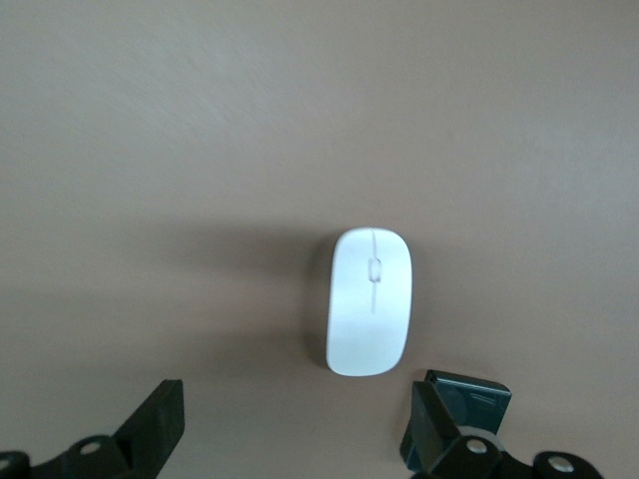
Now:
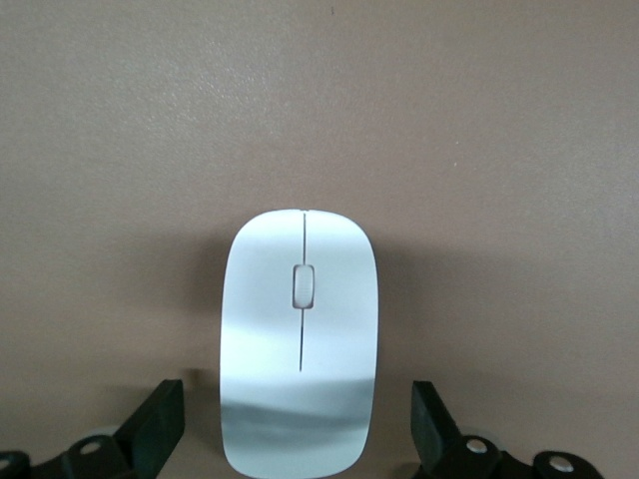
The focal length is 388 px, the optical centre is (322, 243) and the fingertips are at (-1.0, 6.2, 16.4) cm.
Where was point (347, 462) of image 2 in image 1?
[392, 364]
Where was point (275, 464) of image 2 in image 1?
[354, 367]
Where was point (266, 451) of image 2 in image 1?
[350, 359]
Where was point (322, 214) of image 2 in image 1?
[381, 230]
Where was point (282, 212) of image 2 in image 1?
[360, 229]
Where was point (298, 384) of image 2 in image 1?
[370, 320]
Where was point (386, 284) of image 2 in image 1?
[414, 268]
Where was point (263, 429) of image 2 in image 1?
[351, 346]
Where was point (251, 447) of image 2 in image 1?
[343, 357]
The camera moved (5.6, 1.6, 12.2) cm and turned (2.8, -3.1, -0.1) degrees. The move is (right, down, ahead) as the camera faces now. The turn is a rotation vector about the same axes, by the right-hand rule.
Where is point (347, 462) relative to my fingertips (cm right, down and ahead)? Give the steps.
Match in image 1: (392, 364)
Lens distortion: small
Corrected for the turn = (392, 364) rotated by (-2.8, 3.1, 0.1) degrees = (415, 387)
Parallax in y = 387 - 462 = -75 px
Pixels from centre = 387 - 243 = 144 px
Depth = (focal length * move down - pixels from centre * move ahead) / parallax = (388 * 1.6 - 144 * 12.2) / (-75) = (620.8 - 1756.8) / (-75) = -1136 / (-75) = 15.1 cm
Right of the camera = (x - centre x) * depth / focal length = (347 - 322) * 15.1 / 388 = 1.0 cm
Down from the camera = (y - centre y) * depth / focal length = (462 - 243) * 15.1 / 388 = 8.5 cm
From the fingertips = (right, down, depth) - fingertips = (1.0, 8.5, 15.1) - (-1.0, 6.2, 16.4) = (2.0, 2.3, -1.3) cm
Is that point where the fingertips would close? no
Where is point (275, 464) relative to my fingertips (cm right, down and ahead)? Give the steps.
Match in image 1: (354, 367)
Lens distortion: small
Corrected for the turn = (354, 367) rotated by (-2.8, 3.1, 0.1) degrees = (376, 389)
Parallax in x = 376 - 275 = 101 px
Pixels from centre = 376 - 322 = 54 px
Depth = (focal length * move right - pixels from centre * move ahead) / parallax = (388 * 5.6 - 54 * 12.2) / 101 = (2172.8 - 658.8) / 101 = 1514 / 101 = 15.0 cm
Right of the camera = (x - centre x) * depth / focal length = (275 - 322) * 15.0 / 388 = -1.8 cm
Down from the camera = (y - centre y) * depth / focal length = (464 - 243) * 15.0 / 388 = 8.5 cm
From the fingertips = (right, down, depth) - fingertips = (-1.8, 8.5, 15.0) - (-1.0, 6.2, 16.4) = (-0.8, 2.3, -1.4) cm
Is that point where the fingertips would close? no
